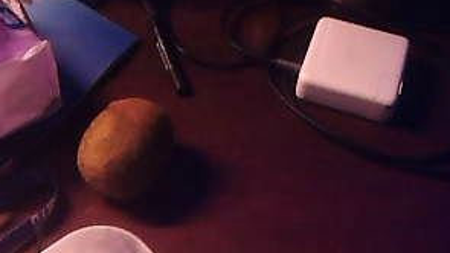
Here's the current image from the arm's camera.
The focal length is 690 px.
| the kiwi at (124, 148) span across | 6.1 cm |
| the kiwi at (124, 148) distance to camera | 44.9 cm |
